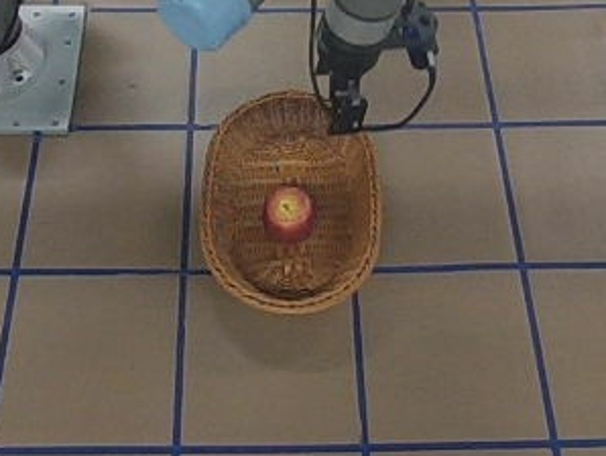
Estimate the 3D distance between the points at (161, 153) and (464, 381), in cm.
54.6
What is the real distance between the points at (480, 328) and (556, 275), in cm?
13.7
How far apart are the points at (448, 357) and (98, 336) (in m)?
0.472
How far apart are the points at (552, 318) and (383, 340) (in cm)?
23.5
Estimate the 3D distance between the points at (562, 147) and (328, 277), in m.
0.429
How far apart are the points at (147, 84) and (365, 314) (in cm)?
50.8
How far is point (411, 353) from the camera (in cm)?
100.3
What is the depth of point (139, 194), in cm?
112.6
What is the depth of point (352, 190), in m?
1.094
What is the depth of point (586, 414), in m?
0.962
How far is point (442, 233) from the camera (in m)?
1.089
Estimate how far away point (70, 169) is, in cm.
114.9
